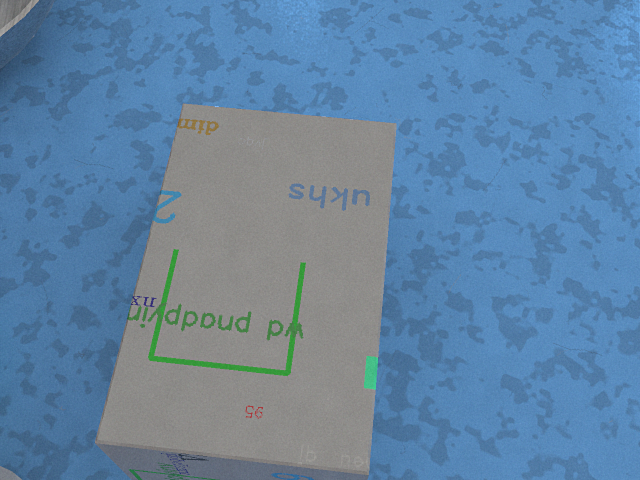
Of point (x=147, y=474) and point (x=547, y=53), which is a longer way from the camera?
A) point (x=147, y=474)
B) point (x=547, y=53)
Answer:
B)
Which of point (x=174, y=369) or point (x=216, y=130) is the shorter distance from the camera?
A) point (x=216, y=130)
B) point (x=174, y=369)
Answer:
B)
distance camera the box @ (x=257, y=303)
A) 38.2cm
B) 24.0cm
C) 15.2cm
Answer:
B)
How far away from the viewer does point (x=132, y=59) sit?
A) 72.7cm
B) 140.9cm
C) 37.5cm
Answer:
C)
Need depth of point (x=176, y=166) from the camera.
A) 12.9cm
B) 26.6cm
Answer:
B)
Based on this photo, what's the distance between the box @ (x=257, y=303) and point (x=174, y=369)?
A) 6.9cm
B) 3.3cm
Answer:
B)
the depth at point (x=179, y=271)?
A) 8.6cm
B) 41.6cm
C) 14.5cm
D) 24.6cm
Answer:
D)
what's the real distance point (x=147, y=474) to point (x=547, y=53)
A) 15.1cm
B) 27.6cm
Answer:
B)
